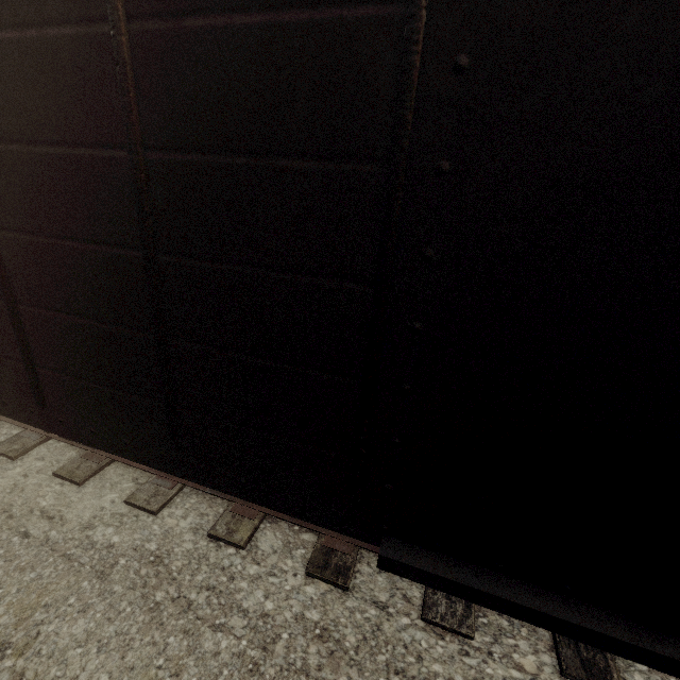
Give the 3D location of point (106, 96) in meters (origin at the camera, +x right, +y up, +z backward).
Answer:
(-1.15, 1.20, -1.68)

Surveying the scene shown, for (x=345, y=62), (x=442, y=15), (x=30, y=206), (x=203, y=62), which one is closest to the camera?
(x=442, y=15)

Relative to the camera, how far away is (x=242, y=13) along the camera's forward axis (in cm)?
137

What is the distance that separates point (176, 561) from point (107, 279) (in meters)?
2.62

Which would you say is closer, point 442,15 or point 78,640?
point 442,15

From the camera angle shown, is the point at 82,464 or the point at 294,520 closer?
the point at 294,520

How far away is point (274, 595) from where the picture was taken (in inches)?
115

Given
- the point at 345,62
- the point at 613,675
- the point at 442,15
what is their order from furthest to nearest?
the point at 613,675
the point at 345,62
the point at 442,15

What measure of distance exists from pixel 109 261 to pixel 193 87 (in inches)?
43.6

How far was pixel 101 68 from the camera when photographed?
1636 millimetres

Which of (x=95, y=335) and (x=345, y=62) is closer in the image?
(x=345, y=62)

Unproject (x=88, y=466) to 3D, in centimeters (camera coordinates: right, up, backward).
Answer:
(-293, -148, -396)

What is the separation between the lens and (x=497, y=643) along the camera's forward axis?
8.85 ft

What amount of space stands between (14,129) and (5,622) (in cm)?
362

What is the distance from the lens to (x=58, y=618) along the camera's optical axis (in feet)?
9.05

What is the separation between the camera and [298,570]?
3104 mm

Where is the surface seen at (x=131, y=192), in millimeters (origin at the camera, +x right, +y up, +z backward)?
(-1122, 791, -1827)

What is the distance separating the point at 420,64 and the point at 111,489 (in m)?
4.63

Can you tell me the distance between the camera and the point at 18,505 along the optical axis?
11.7ft

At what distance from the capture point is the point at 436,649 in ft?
8.64

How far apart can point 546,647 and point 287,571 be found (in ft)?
7.16

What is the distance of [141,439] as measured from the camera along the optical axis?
2.54m

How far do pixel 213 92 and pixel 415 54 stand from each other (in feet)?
2.93
